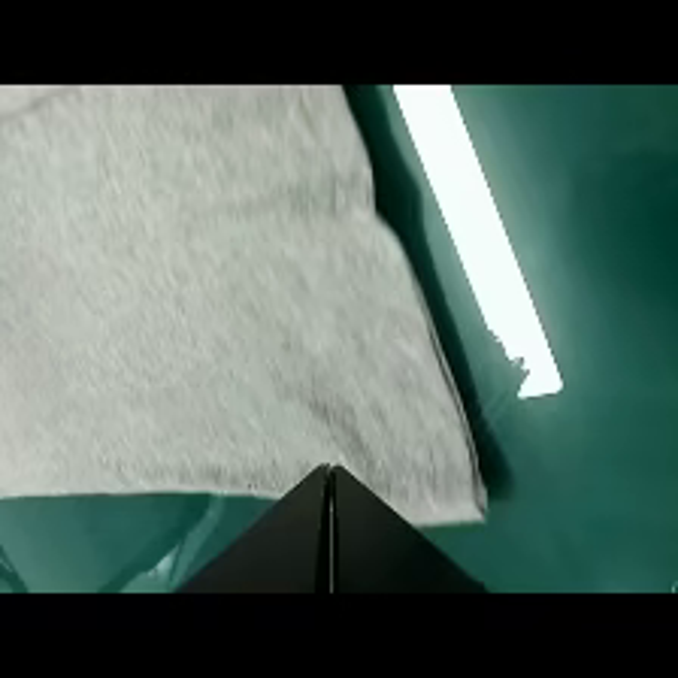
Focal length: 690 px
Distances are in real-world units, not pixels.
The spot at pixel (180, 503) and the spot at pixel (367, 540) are 26 centimetres apart.
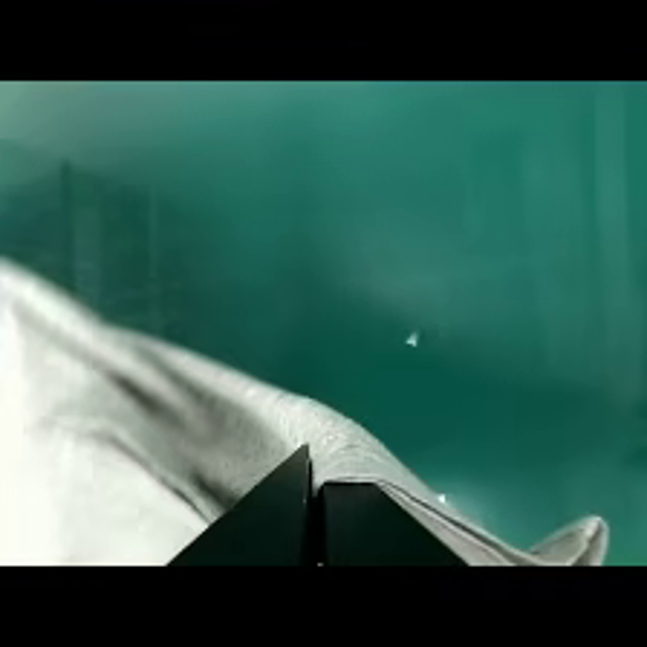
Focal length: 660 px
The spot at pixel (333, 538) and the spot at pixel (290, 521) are 1 centimetre apart.
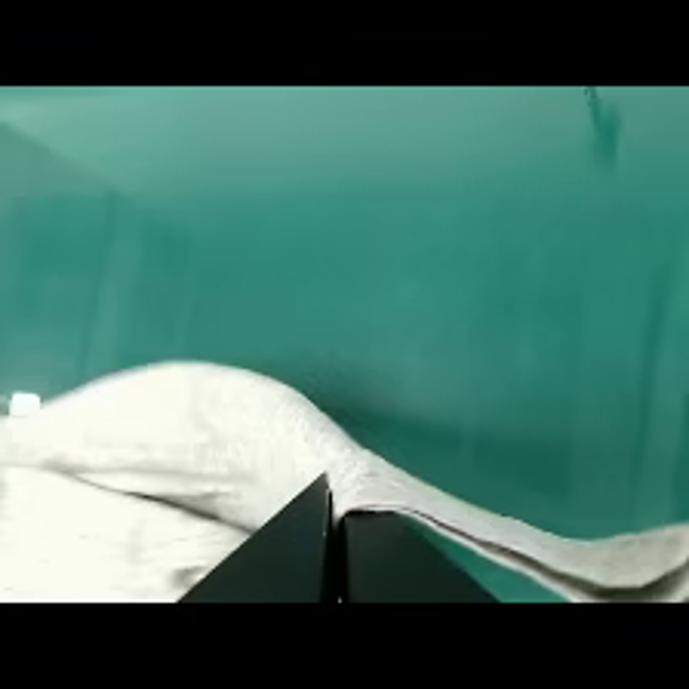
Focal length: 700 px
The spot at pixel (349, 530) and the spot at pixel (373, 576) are 2 centimetres apart.
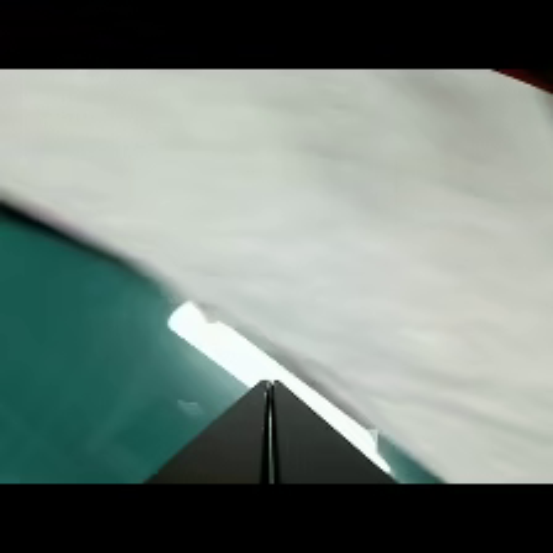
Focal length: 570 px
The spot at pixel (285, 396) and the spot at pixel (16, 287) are 33 centimetres apart.
